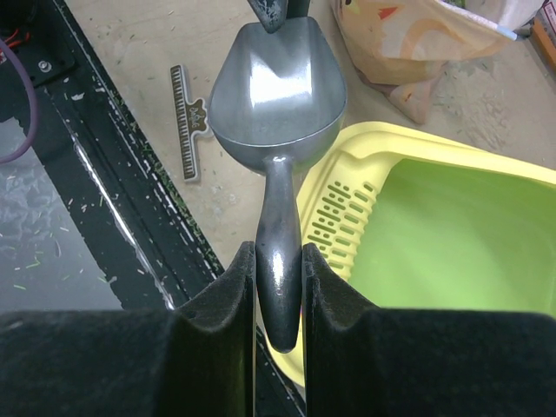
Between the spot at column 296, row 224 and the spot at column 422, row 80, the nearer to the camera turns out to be the spot at column 296, row 224.
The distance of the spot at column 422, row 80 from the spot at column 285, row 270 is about 35 cm.
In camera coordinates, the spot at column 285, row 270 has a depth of 13 cm.
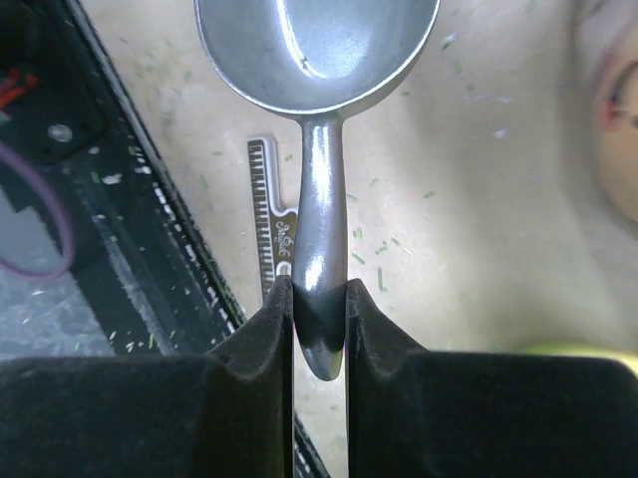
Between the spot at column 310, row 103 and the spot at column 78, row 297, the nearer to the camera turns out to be the spot at column 310, row 103.
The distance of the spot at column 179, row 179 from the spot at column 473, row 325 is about 25 cm.
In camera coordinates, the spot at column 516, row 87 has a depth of 26 cm.
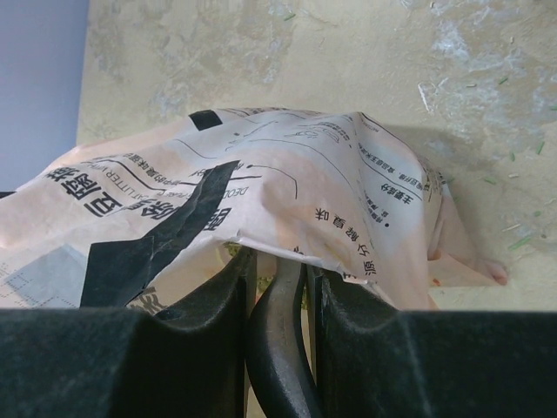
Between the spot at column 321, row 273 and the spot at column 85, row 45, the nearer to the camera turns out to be the spot at column 321, row 273.
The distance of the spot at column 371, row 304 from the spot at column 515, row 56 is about 22 cm.
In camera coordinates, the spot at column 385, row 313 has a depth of 8 cm.
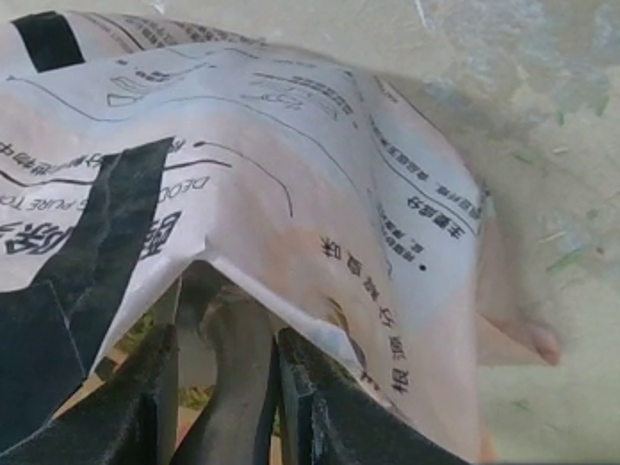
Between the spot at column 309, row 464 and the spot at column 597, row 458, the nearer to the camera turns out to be the spot at column 309, row 464.
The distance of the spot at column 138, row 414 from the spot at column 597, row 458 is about 26 cm.
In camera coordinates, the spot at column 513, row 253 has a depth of 30 cm.
